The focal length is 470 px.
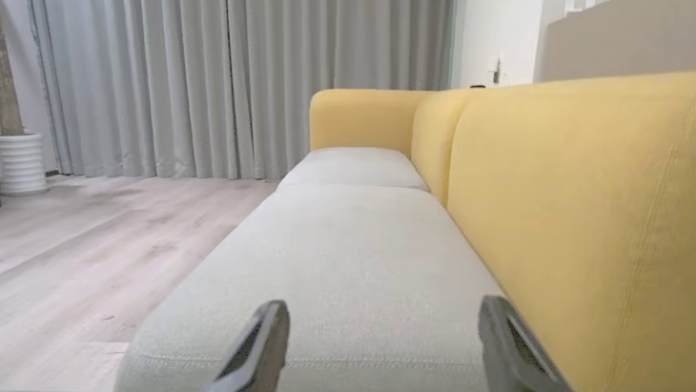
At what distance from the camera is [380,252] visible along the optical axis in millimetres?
842

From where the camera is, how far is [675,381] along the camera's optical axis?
46.7 centimetres

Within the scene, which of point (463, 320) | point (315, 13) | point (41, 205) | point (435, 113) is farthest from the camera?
point (315, 13)

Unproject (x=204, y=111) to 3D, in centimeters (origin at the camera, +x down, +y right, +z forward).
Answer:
(-59.4, -102.7, 361.1)

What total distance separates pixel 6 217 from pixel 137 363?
95.46 inches

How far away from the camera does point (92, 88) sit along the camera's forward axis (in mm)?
3594

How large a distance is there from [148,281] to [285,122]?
2156 millimetres

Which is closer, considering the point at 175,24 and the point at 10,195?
the point at 10,195

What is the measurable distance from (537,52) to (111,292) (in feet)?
5.363

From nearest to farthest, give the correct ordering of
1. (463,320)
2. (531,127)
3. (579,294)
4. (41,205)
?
(579,294), (463,320), (531,127), (41,205)

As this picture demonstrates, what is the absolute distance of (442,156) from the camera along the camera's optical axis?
1.638 meters

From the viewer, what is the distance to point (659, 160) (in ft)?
1.534

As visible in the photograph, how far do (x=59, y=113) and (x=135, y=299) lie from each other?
2.709 meters

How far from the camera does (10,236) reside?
214.6cm

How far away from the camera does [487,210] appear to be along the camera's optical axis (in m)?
1.003

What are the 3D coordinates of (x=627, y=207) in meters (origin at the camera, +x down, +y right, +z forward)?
(0.011, 0.297, 0.486)

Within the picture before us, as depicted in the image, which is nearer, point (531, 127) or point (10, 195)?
point (531, 127)

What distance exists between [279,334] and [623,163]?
0.518 m

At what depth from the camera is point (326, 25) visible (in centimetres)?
349.7

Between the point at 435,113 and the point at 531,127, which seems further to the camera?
the point at 435,113

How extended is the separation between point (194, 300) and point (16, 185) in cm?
288.2

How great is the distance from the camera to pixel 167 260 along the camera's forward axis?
73.17 inches

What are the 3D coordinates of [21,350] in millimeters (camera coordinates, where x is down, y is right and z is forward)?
(389, -826, 1177)
